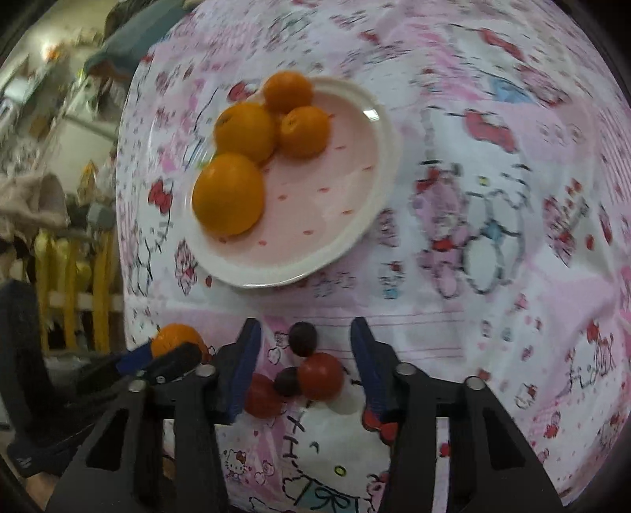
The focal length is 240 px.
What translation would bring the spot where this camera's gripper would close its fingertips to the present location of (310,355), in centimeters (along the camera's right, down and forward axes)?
(0.2, 2.4, 2.2)

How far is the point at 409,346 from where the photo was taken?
13.6 cm

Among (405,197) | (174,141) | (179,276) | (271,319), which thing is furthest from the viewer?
(174,141)

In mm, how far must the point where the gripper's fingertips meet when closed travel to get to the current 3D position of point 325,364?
29

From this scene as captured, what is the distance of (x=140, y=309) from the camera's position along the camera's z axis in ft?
0.744

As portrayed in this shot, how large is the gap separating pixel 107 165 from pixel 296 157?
1.994 metres

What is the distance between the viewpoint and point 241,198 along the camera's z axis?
166 mm

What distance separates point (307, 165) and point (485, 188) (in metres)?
0.139

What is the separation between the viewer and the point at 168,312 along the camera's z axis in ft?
0.705

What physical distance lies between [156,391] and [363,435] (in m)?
0.124

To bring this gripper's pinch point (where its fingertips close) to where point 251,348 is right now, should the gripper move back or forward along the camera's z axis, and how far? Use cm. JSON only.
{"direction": "back", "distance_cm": 2.9}

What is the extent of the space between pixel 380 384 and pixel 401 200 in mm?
122

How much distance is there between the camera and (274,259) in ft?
0.589

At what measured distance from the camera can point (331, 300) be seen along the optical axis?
16.2 centimetres

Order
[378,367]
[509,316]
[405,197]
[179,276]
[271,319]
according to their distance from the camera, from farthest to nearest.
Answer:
[179,276]
[271,319]
[405,197]
[509,316]
[378,367]

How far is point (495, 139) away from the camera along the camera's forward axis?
4.65 inches

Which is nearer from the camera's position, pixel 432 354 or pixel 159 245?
pixel 432 354

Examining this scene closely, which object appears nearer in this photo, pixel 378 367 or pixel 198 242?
pixel 378 367

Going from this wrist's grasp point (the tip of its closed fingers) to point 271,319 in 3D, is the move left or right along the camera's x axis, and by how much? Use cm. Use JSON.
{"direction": "left", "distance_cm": 2.8}

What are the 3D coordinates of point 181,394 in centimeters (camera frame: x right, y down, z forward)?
(-4.1, 4.3, 6.3)

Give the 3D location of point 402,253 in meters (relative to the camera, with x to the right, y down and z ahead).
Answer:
(0.062, -0.006, 0.148)

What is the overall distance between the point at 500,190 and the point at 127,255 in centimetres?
39.7

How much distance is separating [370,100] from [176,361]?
0.232m

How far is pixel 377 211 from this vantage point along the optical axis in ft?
0.439

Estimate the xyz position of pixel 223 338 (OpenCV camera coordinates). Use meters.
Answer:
(-0.070, 0.064, 0.193)

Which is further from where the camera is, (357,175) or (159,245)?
(159,245)

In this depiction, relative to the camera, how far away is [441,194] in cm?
13.7
